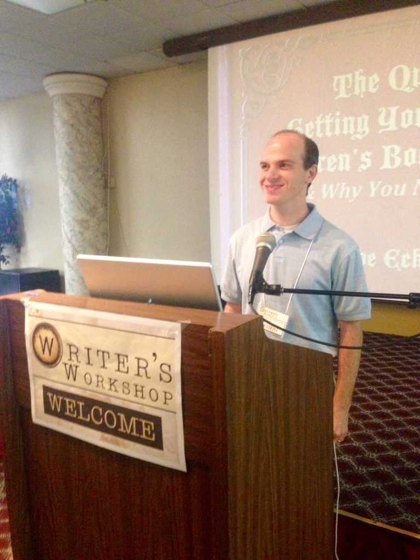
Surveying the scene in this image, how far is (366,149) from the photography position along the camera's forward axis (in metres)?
3.15

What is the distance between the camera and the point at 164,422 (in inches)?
30.6

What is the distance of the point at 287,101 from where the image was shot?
340cm

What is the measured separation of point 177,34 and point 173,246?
1890 millimetres

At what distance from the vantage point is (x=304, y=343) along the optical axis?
1.37 metres

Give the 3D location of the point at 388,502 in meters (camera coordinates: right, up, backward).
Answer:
(0.66, -0.82, -1.71)

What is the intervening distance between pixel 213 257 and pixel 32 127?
298cm

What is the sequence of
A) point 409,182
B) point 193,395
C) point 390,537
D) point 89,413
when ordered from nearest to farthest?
1. point 193,395
2. point 89,413
3. point 390,537
4. point 409,182

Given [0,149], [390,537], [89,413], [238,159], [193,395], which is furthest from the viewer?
[0,149]

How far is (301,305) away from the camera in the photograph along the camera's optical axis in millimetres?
1356

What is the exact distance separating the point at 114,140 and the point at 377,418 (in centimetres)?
376

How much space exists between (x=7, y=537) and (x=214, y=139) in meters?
3.05

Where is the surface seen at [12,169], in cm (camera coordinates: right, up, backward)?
(-243, 136, -569)

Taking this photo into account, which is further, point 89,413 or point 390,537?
point 390,537

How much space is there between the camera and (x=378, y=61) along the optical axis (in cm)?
301

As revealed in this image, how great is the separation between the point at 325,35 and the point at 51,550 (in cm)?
332

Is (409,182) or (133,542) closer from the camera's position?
(133,542)

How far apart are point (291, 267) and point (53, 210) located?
4579 millimetres

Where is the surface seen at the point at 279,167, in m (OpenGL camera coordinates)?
(0.21, 0.34, -1.40)

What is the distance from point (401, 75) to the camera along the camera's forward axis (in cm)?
296

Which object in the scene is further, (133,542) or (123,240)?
(123,240)

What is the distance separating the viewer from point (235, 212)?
3.80 metres

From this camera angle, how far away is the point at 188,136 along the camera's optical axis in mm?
4336
